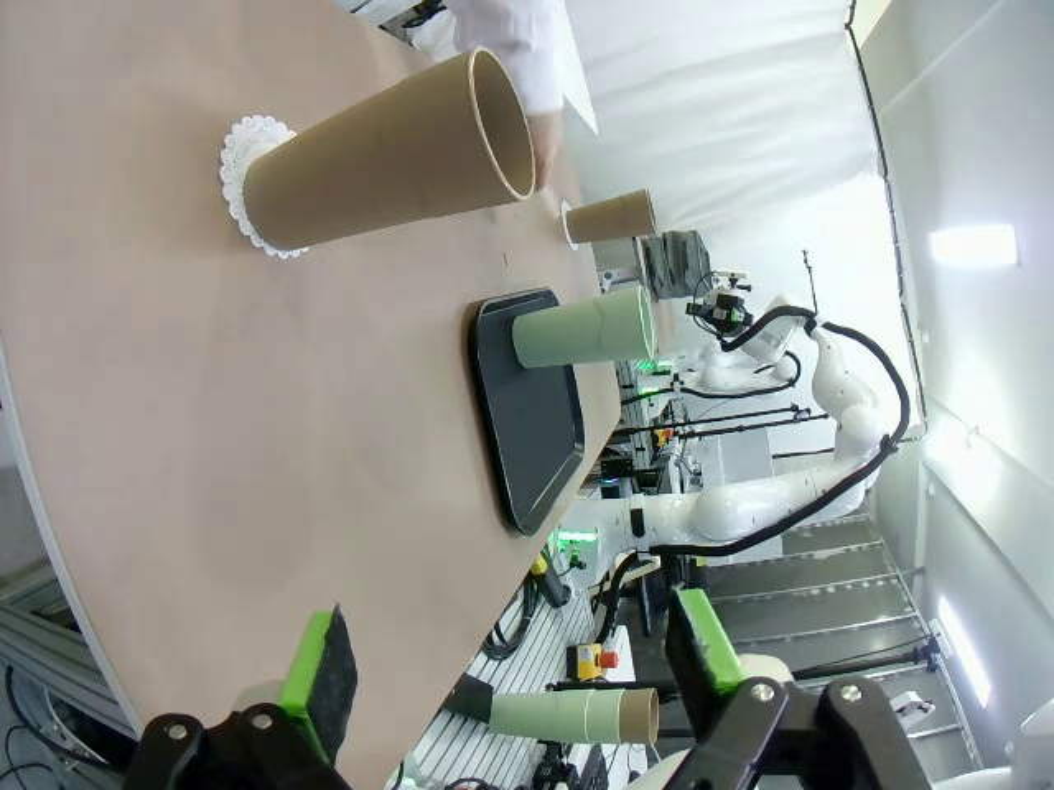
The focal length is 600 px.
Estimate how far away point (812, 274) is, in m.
3.11
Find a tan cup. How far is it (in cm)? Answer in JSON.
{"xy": [437, 147], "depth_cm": 26.4}
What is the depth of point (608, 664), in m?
1.20
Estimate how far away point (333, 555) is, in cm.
35.9
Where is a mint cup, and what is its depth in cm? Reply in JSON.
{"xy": [610, 328], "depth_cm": 65.4}
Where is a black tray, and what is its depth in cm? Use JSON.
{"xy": [529, 407], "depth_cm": 73.0}
